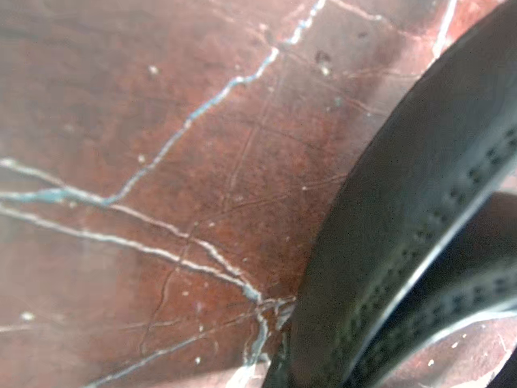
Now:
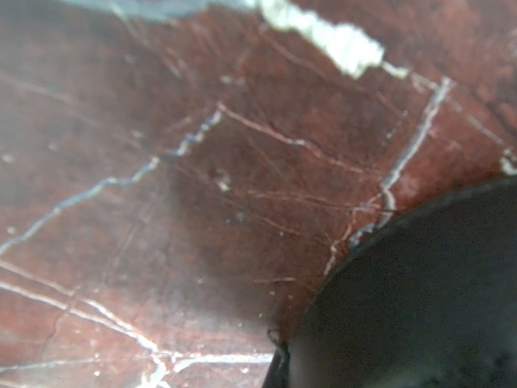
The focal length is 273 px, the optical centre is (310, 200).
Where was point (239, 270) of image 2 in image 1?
[337, 165]
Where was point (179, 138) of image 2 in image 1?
[294, 25]
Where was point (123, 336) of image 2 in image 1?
[231, 286]
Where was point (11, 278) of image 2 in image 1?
[130, 227]
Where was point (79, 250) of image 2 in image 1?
[201, 171]
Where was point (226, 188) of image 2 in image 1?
[327, 72]
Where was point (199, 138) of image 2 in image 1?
[308, 24]
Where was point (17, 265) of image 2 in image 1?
[139, 207]
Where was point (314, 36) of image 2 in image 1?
out of view
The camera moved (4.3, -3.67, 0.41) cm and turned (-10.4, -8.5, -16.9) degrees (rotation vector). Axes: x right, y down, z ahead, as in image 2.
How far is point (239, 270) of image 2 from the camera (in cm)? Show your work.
Same point in image 1: (337, 165)
Lens distortion: small
Corrected for the turn = (337, 165) rotated by (10.4, 8.5, 16.9) degrees = (398, 128)
Parallax in x = 398 - 239 = 159 px
Pixels from centre = 398 - 310 = 88 px
Depth = (focal length · move right - pixels from centre · move ahead) / parallax = (273 · 4.3 - 88 · 0.41) / 159 = (1173.9 - 36.08) / 159 = 1137.82 / 159 = 7.2 cm
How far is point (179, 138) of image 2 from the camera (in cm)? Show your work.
Same point in image 1: (294, 25)
Lens distortion: small, but non-square pixels can throw off triangulation
Depth by eye ≈ 5.2 cm
